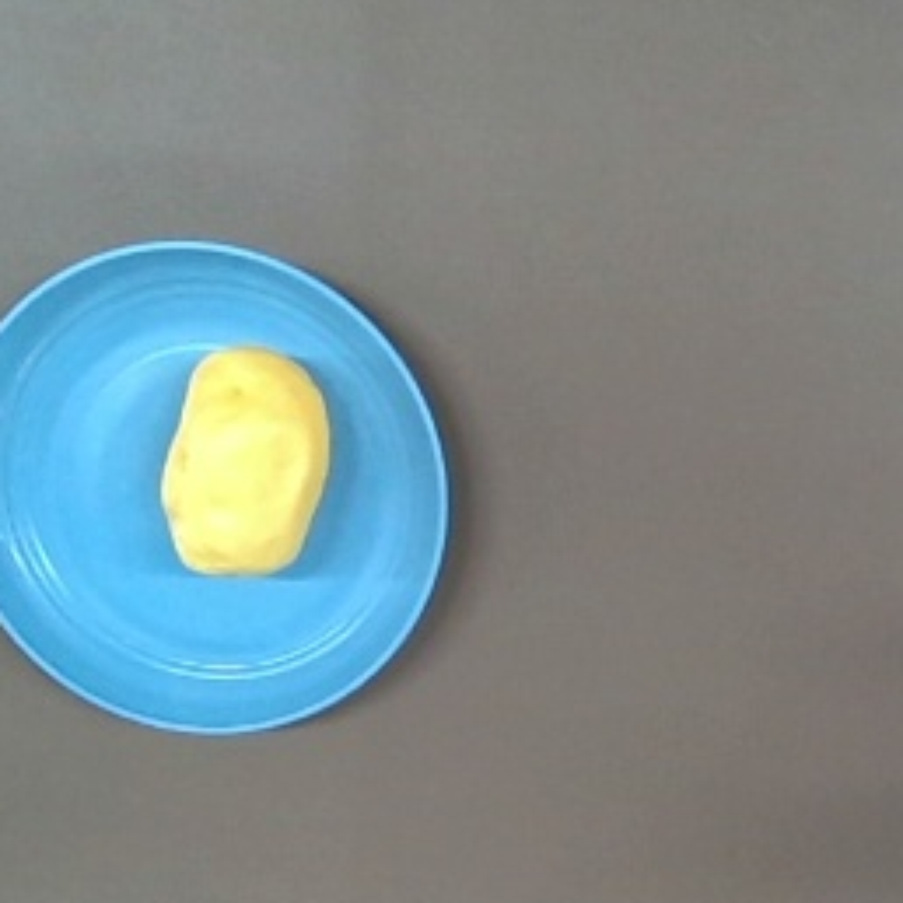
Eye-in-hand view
For someone facing the lens head-on, which arm, left or right, could reach the yellow potato without crossing their body? Answer: Right
Centered and lined up on top of the light-blue plate at 68,411, would the yellow potato extend past both ends of it? Answer: No
